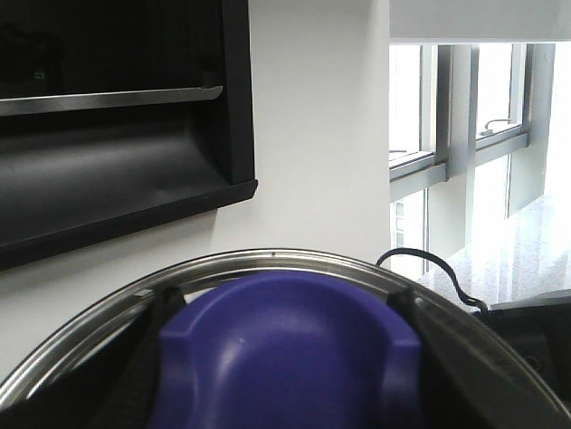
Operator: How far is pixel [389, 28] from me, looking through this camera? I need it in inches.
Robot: 31 inches
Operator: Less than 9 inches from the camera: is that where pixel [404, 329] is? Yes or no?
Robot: yes
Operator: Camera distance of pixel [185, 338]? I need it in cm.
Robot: 10 centimeters
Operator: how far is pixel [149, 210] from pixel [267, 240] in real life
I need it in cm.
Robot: 22 centimeters
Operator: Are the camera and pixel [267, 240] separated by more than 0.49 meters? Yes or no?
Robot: yes
